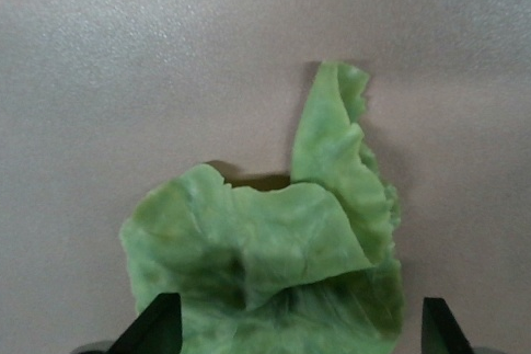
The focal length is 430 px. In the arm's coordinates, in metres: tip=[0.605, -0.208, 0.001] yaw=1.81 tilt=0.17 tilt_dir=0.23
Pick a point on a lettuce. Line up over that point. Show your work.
Lettuce: at (266, 285)
Going straight down, the gripper lands at: (301, 318)
Gap right in the picture ≈ -0.010 m
Gap up in the picture ≈ 0.024 m
Picture right, in the arm's axes = (cos(yaw), sin(yaw)) = (cos(1.81), sin(1.81)) = (-0.237, 0.972)
Picture up, in the arm's axes = (-sin(yaw), cos(yaw)) = (-0.972, -0.237)
Move = gap right * picture right + gap up * picture up = -0.010 * (-0.237, 0.972) + 0.024 * (-0.972, -0.237) = (-0.021, -0.015) m
Goal = tip + move = (0.605, -0.208) + (-0.021, -0.015) = (0.584, -0.223) m
Length of the move = sqrt((-0.021)^2 + (-0.015)^2) = 0.026 m
Lined up to begin with (within 0.02 m)? 0.026 >= 0.02, so no
